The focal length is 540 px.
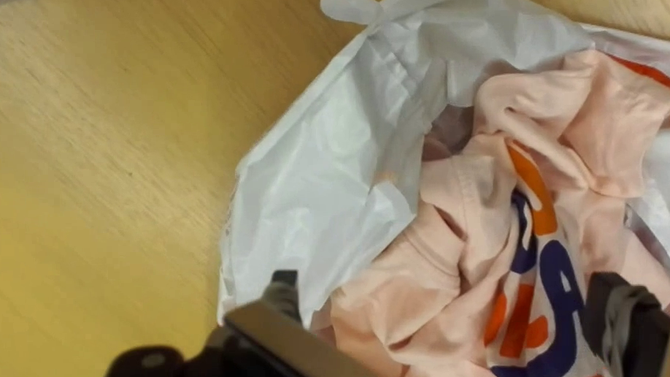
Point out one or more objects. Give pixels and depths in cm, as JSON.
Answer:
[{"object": "shirt", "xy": [416, 306], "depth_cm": 24.0}]

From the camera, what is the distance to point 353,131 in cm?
21.2

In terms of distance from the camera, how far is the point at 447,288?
236mm

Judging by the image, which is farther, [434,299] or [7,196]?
[7,196]

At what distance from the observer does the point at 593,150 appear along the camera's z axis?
0.805 ft

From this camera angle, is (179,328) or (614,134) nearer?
(614,134)

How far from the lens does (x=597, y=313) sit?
152mm

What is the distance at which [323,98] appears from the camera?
213 mm

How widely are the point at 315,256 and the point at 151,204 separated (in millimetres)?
164

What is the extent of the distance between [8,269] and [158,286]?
0.12 meters

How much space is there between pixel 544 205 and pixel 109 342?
34.6 cm

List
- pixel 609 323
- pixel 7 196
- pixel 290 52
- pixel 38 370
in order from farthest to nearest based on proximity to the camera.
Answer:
pixel 38 370, pixel 7 196, pixel 290 52, pixel 609 323

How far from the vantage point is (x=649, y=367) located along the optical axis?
0.417 feet

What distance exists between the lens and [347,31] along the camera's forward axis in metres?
0.29

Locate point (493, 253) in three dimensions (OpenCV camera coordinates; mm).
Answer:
(68, 28, 230)

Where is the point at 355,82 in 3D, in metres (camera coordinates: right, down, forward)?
(0.008, -0.041, 0.209)

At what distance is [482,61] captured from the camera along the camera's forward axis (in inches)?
9.40

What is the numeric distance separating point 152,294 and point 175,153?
0.389 ft
